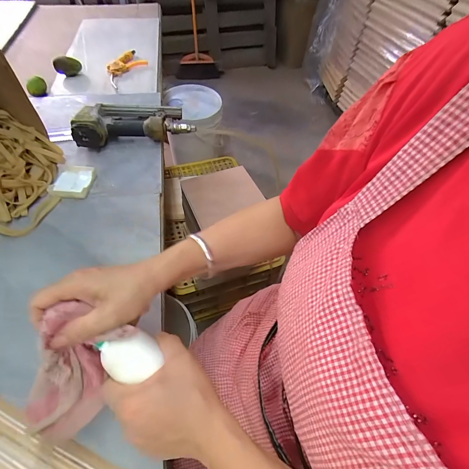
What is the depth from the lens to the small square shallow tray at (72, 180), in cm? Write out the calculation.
Opposite edges: (50, 186), (92, 186)
Physical span parallel to the image plane: about 8.6 cm
Span in the image = 92 - 50 = 42 px
Focal length: about 270 px
Depth = focal length * physical span / span in the image = 270 * 8.6 / 42 = 55.3 cm
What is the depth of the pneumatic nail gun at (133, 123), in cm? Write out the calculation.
Opposite edges: (73, 139), (194, 125)
Physical span parallel to the image plane: about 29.7 cm
Span in the image = sqrt((194 - 73)^2 + (139 - 125)^2) = 122 px
Depth = focal length * physical span / span in the image = 270 * 29.7 / 122 = 65.7 cm
